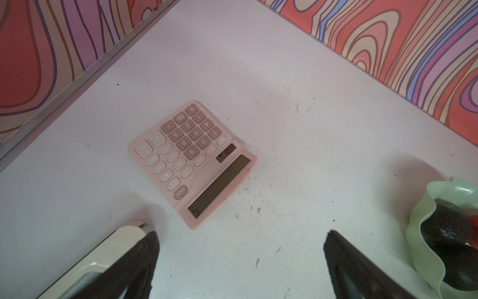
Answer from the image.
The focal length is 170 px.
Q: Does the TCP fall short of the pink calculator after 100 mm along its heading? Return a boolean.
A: True
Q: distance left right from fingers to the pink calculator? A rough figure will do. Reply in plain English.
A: The off-center distance of the pink calculator from the gripper centerline is 57 mm left.
